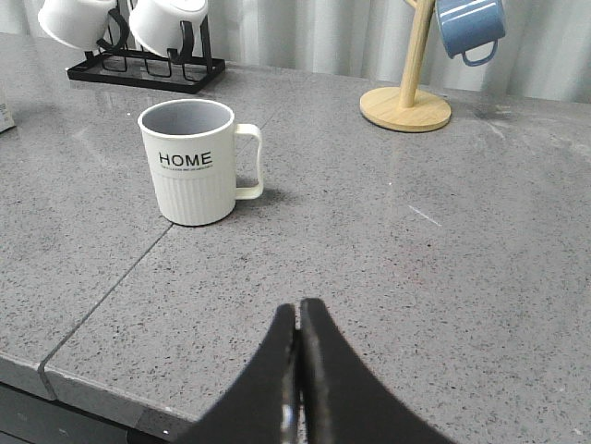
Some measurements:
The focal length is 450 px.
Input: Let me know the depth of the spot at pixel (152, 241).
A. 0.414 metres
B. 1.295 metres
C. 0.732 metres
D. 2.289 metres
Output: A
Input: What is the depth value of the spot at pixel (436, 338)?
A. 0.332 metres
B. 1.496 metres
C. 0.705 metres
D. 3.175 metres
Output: A
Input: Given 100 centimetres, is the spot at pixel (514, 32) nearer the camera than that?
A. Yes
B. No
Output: A
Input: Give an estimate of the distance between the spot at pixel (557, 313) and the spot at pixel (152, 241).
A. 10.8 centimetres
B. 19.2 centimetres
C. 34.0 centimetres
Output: C
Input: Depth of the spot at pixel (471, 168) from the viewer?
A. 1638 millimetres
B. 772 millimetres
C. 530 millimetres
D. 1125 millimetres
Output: C
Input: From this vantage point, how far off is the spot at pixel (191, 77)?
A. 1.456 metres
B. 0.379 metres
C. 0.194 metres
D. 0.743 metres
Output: D
